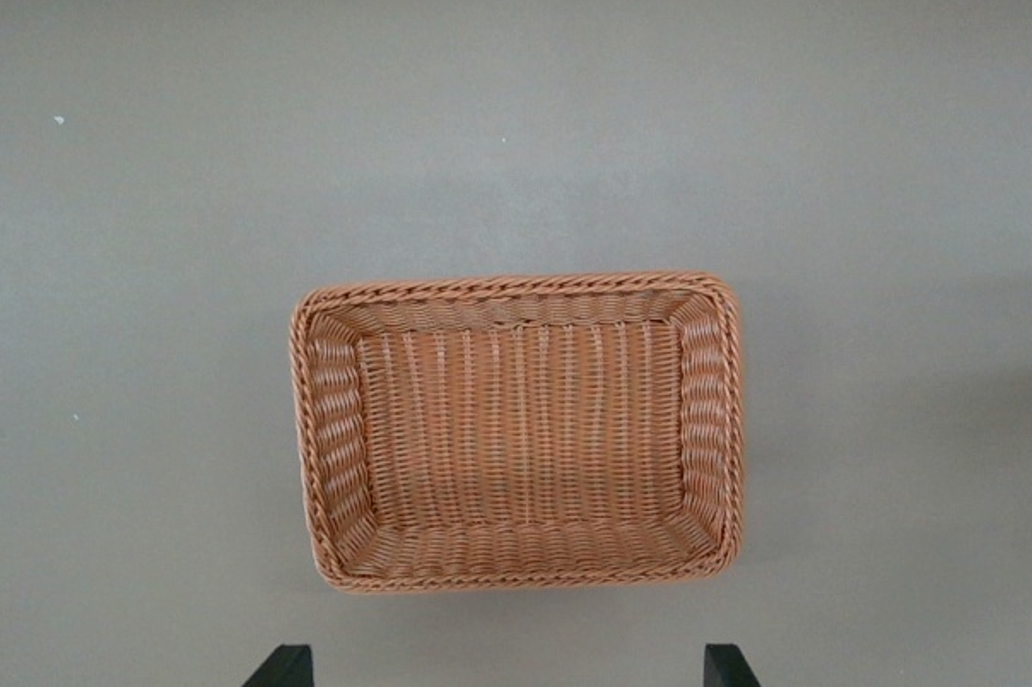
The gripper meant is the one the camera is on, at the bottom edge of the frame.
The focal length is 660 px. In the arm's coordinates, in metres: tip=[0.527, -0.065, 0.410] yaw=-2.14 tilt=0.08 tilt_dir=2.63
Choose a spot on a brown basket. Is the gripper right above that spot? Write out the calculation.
Brown basket: at (510, 431)
Going straight down, the gripper lands at: (538, 403)
Gap right in the image ~ -0.025 m
Gap up in the image ~ -0.023 m
Image right, in the arm's axes = (cos(yaw), sin(yaw)) = (cos(-2.14), sin(-2.14)) = (-0.539, -0.842)
Image up, in the arm's axes = (-sin(yaw), cos(yaw)) = (0.842, -0.539)
Move = gap right * image right + gap up * image up = -0.025 * (-0.539, -0.842) + (-0.023) * (0.842, -0.539) = (-0.006, 0.033) m
Target = tip + move = (0.527, -0.065) + (-0.006, 0.033) = (0.521, -0.032) m
Length of the move = sqrt((-0.006)**2 + 0.033**2) = 0.034 m
Lined up (within 0.02 m)? 0.034 >= 0.02, so no
